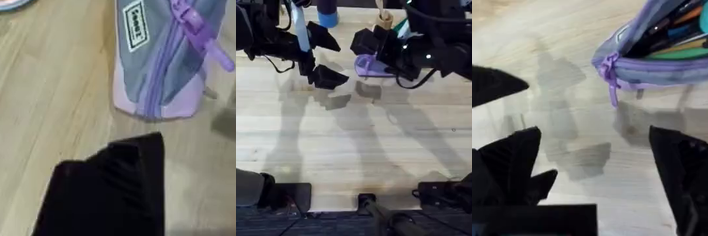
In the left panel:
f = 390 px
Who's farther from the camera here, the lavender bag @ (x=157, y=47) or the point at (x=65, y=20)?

The point at (x=65, y=20)

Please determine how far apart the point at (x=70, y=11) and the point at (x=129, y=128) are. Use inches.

5.2 inches

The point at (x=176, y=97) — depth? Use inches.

11.9 inches

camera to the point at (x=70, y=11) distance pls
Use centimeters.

37.5 centimeters

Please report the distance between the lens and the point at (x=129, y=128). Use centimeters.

32.4 centimeters

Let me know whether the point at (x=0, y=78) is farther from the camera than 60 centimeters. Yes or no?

No

